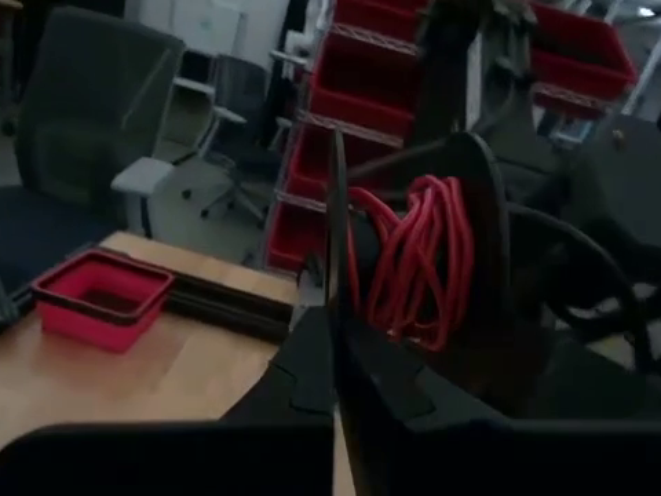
<question>Need depth of the red plastic bin located at (103, 295) from the camera. Measure in inches.</question>
<answer>20.0</answer>
<question>Camera-to-point (212, 43) range? Measure in inches.</question>
<answer>160.8</answer>
<question>What's the distance to point (153, 108) from the camera position? Measure in inches.</question>
<answer>49.5</answer>
<question>Which one's further back, point (17, 358) or point (14, 87)?</question>
<answer>point (14, 87)</answer>
<question>Is point (225, 156) more than 200 in from where the picture was taken? (yes/no)</question>
<answer>No</answer>
<question>How far from point (512, 58) is the red plastic bin located at (103, 295)? Measure in inches.</question>
<answer>18.9</answer>
